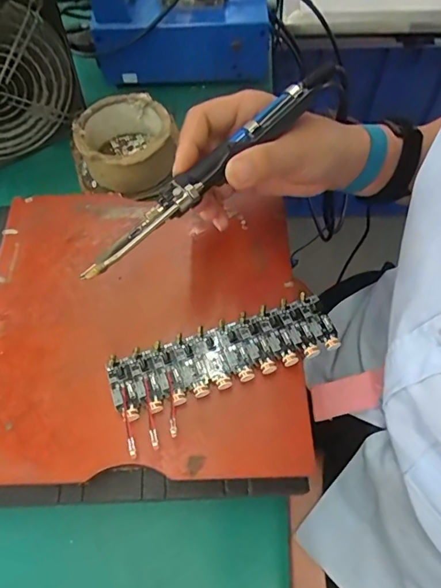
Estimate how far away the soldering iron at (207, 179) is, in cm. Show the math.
Edge pixels: (80, 277), (338, 66)
Real size across the view ≈ 20.9 cm
Apparent size = √((338 − 80)² + (277 − 66)²) = 333 px
Focal length ≈ 450 px
Depth = focal length × real size ÷ apparent size = 450 × 20.9 ÷ 333 = 28.2 cm
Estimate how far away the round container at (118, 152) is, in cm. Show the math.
Edge pixels: (136, 92), (136, 200)
Real size across the view ≈ 10.3 cm
Apparent size = 200 − 92 = 108 px
Depth = focal length × real size ÷ apparent size = 450 × 10.3 ÷ 108 = 42.9 cm
